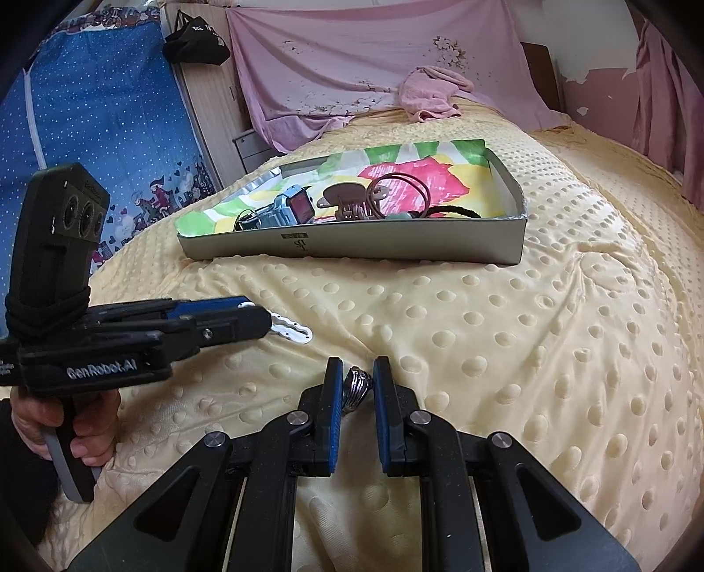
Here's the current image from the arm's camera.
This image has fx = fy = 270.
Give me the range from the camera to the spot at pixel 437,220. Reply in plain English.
Around 15.6 cm.
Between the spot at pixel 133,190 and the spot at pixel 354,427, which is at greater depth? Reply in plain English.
It would be the spot at pixel 133,190.
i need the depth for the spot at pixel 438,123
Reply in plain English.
It's 69.3 cm away.
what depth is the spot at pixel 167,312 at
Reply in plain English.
12.1 cm.
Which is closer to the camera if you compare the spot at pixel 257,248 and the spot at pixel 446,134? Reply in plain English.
That's the spot at pixel 257,248.
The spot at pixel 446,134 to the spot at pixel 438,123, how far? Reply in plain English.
They're about 17.9 cm apart.
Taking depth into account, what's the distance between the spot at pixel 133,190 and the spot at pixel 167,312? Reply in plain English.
I get 100.6 cm.
